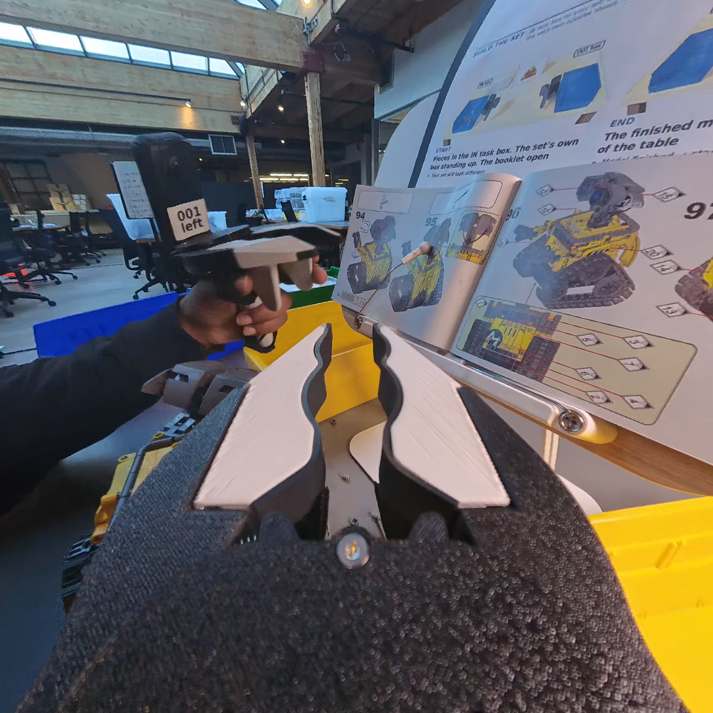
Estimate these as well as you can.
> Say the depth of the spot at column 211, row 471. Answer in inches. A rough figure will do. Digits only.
3
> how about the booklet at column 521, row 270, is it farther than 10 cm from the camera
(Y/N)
Y
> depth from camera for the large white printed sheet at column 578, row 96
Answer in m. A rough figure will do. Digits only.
0.19
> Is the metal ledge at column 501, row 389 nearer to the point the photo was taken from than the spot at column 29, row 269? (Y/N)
Y
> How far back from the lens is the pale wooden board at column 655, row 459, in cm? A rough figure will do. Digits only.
14
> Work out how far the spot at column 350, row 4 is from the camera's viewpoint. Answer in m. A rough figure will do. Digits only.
3.69
